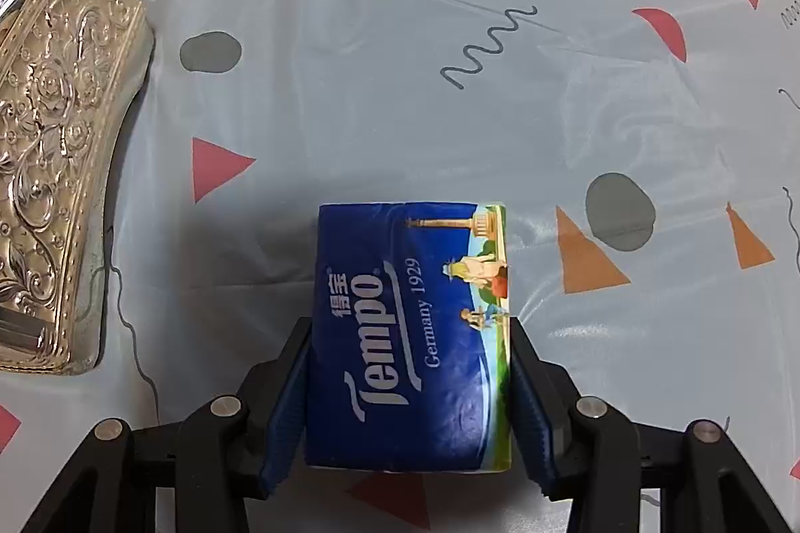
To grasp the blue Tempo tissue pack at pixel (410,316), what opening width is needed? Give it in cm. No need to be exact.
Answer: 5 cm
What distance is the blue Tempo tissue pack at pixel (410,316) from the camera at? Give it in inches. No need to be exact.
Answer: 4 in
